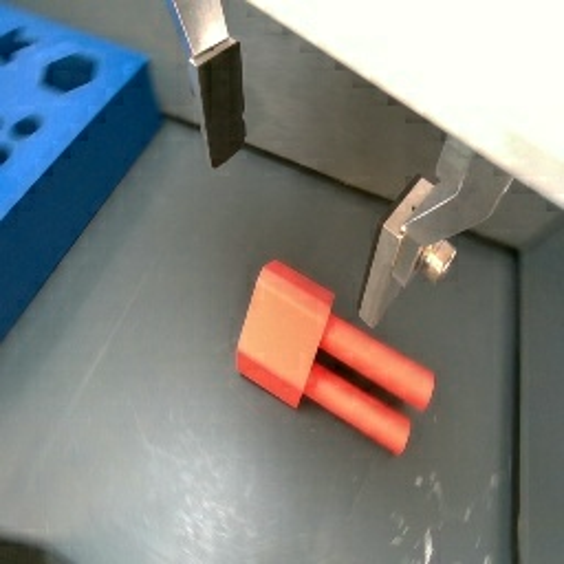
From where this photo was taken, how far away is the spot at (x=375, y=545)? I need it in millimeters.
Approximately 177 millimeters.
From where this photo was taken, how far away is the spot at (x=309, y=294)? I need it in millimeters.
Approximately 185 millimeters.
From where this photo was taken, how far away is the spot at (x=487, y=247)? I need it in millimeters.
Approximately 266 millimeters.
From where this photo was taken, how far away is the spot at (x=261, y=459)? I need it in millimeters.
Approximately 194 millimeters.
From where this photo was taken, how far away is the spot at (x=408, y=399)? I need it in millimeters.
Approximately 178 millimeters.
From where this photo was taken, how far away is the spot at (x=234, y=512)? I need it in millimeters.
Approximately 182 millimeters.
